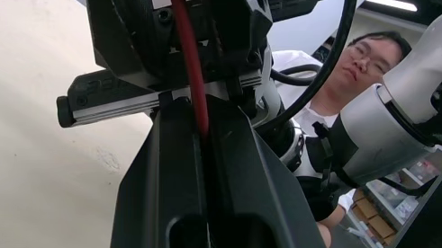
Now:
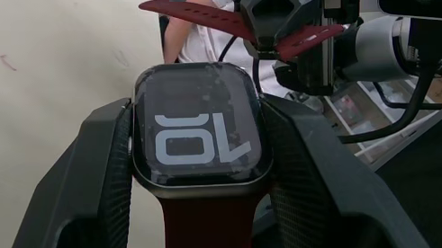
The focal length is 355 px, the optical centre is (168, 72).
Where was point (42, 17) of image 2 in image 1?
[17, 134]
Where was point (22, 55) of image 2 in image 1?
out of view
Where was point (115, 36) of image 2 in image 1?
[102, 141]
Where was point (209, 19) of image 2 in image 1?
moved
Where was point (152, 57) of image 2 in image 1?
hidden
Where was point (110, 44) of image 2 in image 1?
[94, 150]
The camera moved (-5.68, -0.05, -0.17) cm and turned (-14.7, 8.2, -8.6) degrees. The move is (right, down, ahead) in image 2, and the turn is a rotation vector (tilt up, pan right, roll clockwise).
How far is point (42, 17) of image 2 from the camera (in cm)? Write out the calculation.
Same point in image 1: (17, 134)
Lens distortion: small
With the camera's turn undone = (17, 134) rotated by (14.7, -8.2, 8.6) degrees = (-48, 15)
Disparity in x = -48 − 42 = -90 px
Pixels from centre = -48 − 168 = -216 px
Depth = (focal length × move right − pixels from centre × move ahead) ÷ disparity = (355 × (-5.68) − (-216) × (-0.17)) ÷ (-90) = (-2016.4 − 36.72) ÷ (-90) = -2053.12 ÷ (-90) = 22.8 cm
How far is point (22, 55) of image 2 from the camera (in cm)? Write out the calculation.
Same point in image 1: out of view, so can't triangulate
Estimated depth ≈ 19.0 cm
